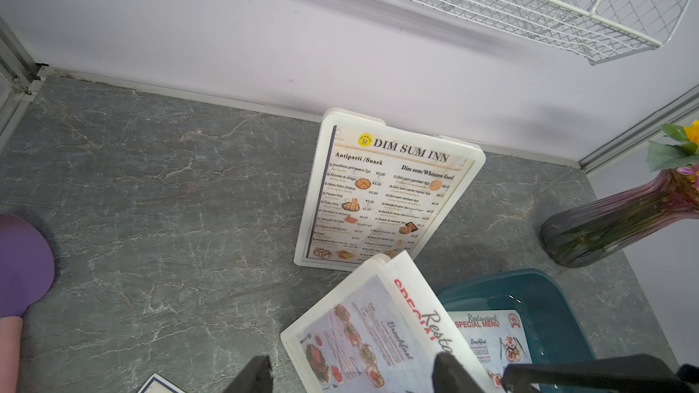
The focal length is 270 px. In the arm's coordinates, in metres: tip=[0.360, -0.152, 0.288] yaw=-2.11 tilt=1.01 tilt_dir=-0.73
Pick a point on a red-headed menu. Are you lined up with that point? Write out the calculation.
Red-headed menu: at (420, 310)
Where the gripper would land if it went straight down: (281, 376)
Gap right in the picture: about 0.065 m
Gap up in the picture: about 0.034 m
Picture right, in the arm's axes = (cos(yaw), sin(yaw)) = (cos(-2.11), sin(-2.11)) = (-0.513, -0.858)
Picture up, in the arm's axes = (-sin(yaw), cos(yaw)) = (0.858, -0.513)
Move = gap right * picture right + gap up * picture up = 0.065 * (-0.513, -0.858) + 0.034 * (0.858, -0.513) = (-0.004, -0.073) m
Target = tip + move = (0.360, -0.152) + (-0.004, -0.073) = (0.356, -0.225) m
Distance to move = sqrt((-0.004)^2 + (-0.073)^2) = 0.073 m
Lined up (within 0.02 m)? 0.073 >= 0.02, so no
